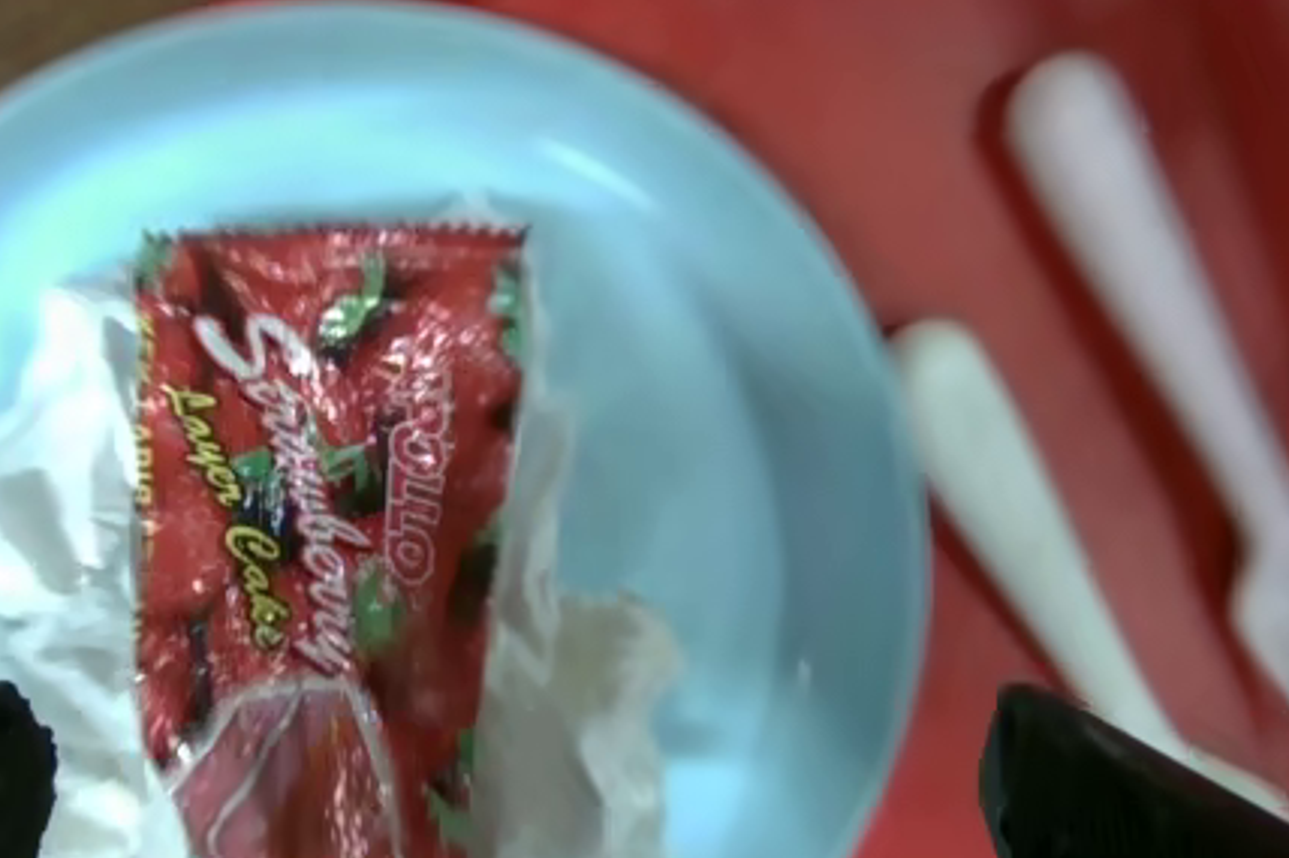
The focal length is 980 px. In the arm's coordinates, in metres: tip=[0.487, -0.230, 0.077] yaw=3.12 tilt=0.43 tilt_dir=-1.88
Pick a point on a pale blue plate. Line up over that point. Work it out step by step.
Pale blue plate: pixel (724, 359)
Where the gripper would land: (471, 615)
Offset right in the image ≈ 0.046 m
Offset up in the image ≈ 0.036 m
Image right, in the arm's axes = (cos(yaw), sin(yaw)) = (cos(3.12), sin(3.12)) = (-1.000, 0.022)
Image up, in the arm's axes = (-sin(yaw), cos(yaw)) = (-0.022, -1.000)
Move = offset right × image right + offset up × image up = 0.046 × (-1.000, 0.022) + 0.036 × (-0.022, -1.000) = (-0.047, -0.035) m
Goal = tip + move = (0.487, -0.230) + (-0.047, -0.035) = (0.440, -0.265) m
Length of the move = √((-0.047)² + (-0.035)²) = 0.059 m
Lined up to begin with (within 0.02 m)? 0.059 ≥ 0.02, so no
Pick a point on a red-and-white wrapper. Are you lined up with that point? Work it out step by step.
Red-and-white wrapper: pixel (317, 537)
Where the gripper would land: (471, 615)
Offset right in the image ≈ -0.021 m
Offset up in the image ≈ 0.011 m
Image right, in the arm's axes = (cos(yaw), sin(yaw)) = (cos(3.12), sin(3.12)) = (-1.000, 0.022)
Image up, in the arm's axes = (-sin(yaw), cos(yaw)) = (-0.022, -1.000)
Move = offset right × image right + offset up × image up = -0.021 × (-1.000, 0.022) + 0.011 × (-0.022, -1.000) = (0.021, -0.011) m
Goal = tip + move = (0.487, -0.230) + (0.021, -0.011) = (0.508, -0.241) m
Length of the move = √(0.021² + (-0.011)²) = 0.024 m
Lined up (within 0.02 m)? 0.024 ≥ 0.02, so no
